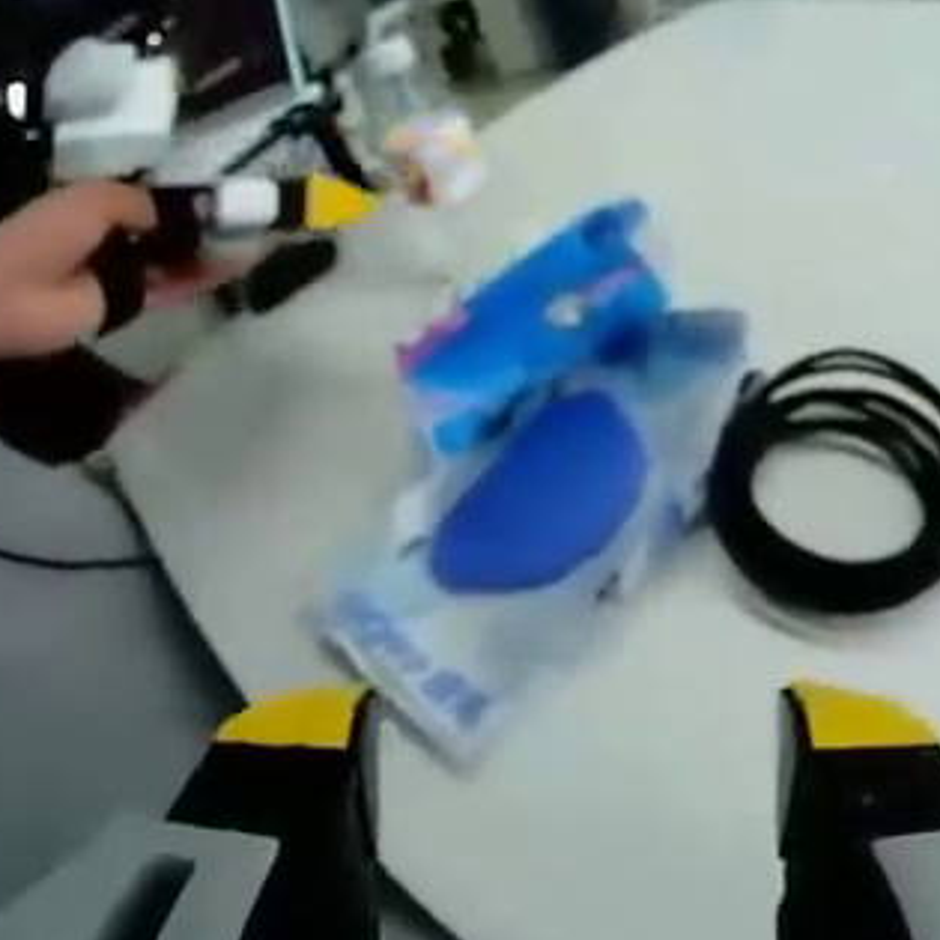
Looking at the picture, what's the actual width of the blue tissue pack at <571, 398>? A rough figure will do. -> Approximately 5 inches
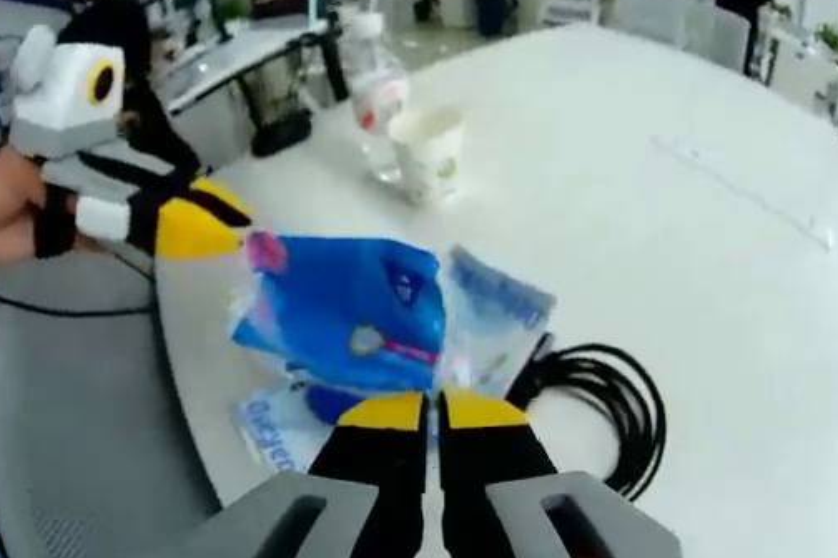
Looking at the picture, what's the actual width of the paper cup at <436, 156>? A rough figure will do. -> Approximately 2 inches
